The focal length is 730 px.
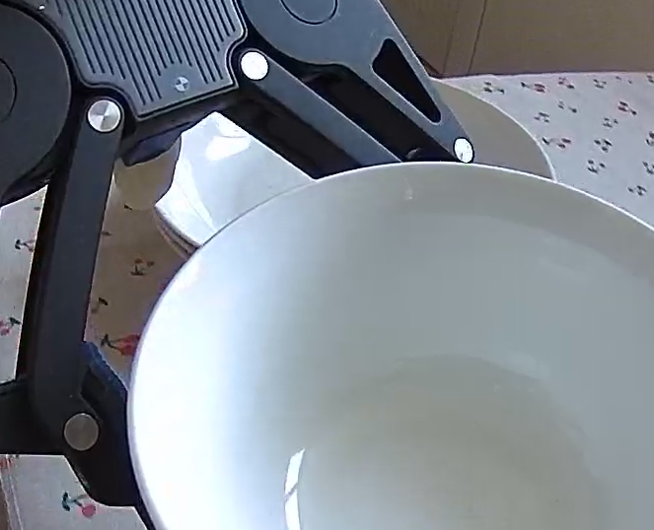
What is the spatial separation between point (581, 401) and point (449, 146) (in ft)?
0.297

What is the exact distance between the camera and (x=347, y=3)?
191 mm

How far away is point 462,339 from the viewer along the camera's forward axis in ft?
0.468

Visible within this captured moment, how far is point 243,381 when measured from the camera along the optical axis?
4.99 inches

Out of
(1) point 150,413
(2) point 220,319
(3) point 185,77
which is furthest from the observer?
(3) point 185,77

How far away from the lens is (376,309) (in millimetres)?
143

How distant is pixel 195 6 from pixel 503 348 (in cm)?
10.4

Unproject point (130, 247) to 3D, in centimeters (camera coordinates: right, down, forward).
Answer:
(-9.1, -1.1, 33.7)

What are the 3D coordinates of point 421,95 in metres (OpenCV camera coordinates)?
(0.025, -0.048, 0.201)

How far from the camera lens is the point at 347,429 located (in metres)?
0.139

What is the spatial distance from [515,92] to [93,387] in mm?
406

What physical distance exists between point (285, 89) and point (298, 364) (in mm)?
71

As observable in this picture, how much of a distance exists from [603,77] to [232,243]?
468 millimetres

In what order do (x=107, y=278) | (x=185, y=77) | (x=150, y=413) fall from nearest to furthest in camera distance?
(x=150, y=413)
(x=185, y=77)
(x=107, y=278)

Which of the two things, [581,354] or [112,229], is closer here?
[581,354]

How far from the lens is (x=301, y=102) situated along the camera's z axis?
175 millimetres

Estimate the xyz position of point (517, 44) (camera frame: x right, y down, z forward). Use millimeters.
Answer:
(310, -394, 1211)

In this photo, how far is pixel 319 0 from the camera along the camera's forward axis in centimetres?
18.5

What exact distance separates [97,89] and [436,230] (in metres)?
0.077

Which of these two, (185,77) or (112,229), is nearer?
(185,77)

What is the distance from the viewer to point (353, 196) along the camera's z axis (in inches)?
5.49

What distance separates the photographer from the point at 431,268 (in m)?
0.143
